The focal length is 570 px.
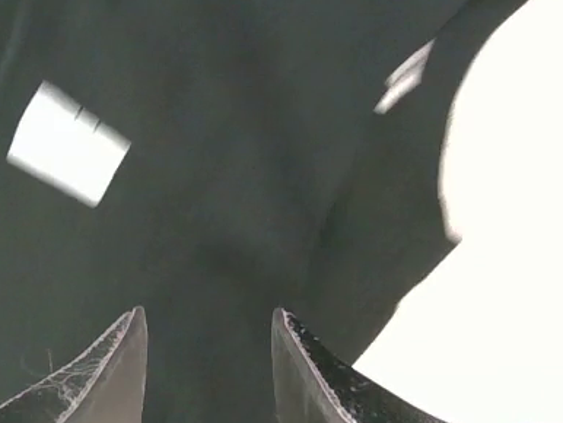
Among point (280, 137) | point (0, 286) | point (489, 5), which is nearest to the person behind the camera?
point (0, 286)

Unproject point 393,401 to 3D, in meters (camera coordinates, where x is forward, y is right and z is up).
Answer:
(0.090, 0.017, -0.030)

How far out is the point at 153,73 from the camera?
0.893ft

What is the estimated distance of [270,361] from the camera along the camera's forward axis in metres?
0.28

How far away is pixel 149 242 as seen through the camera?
0.27m

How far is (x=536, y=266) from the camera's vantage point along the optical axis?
30.9 centimetres

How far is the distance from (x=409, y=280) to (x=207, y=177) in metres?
0.11

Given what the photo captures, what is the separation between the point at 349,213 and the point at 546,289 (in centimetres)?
11.3

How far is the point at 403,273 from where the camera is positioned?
293mm

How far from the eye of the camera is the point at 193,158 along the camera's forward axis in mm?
274

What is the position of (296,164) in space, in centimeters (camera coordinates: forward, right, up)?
(28.5, 0.7, 2.3)

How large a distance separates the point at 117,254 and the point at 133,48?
98 millimetres

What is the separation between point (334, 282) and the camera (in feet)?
0.94

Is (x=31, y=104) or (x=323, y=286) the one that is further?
(x=323, y=286)

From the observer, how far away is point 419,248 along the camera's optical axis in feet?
0.97

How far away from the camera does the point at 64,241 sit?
25.8 cm

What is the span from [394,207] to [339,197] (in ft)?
0.10

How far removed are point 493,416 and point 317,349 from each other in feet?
0.73

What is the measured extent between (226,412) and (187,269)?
0.07 meters

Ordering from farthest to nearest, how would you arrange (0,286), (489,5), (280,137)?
(489,5)
(280,137)
(0,286)

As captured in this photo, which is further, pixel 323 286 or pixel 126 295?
pixel 323 286

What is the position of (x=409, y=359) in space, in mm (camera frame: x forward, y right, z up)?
(291, 64, -75)

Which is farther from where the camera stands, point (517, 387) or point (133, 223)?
point (517, 387)
